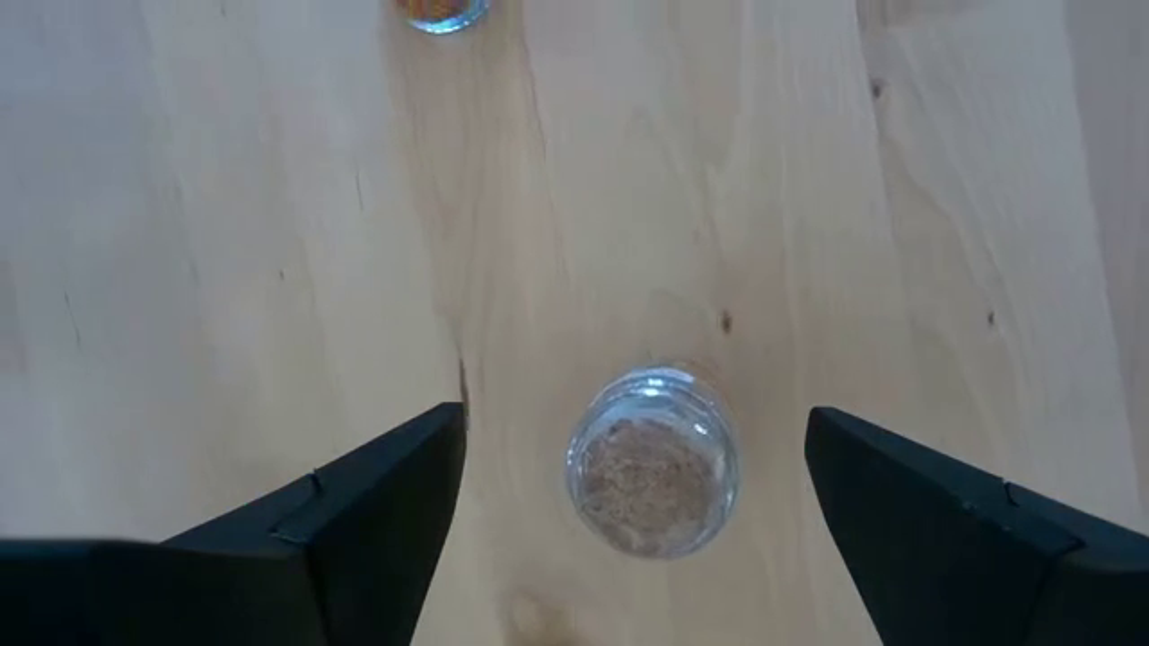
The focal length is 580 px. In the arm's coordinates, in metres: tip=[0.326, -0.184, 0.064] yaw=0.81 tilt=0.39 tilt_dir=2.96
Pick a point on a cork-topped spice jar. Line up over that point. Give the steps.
Cork-topped spice jar: pixel (652, 454)
Where the gripper would land: (641, 418)
Error right in the picture ~ 0.003 m
Error up in the picture ~ -0.007 m
Picture right, in the arm's axes = (cos(yaw), sin(yaw)) = (cos(0.81), sin(0.81)) = (0.689, 0.724)
Picture up, in the arm's axes = (-sin(yaw), cos(yaw)) = (-0.724, 0.689)
Move = error right * picture right + error up * picture up = 0.003 * (0.689, 0.724) + (-0.007) * (-0.724, 0.689) = (0.007, -0.003) m
Target = tip + move = (0.326, -0.184) + (0.007, -0.003) = (0.333, -0.187) m
Length of the move = sqrt(0.007**2 + (-0.003)**2) = 0.008 m
Already lined up (within 0.02 m)? 0.008 < 0.02, so yes
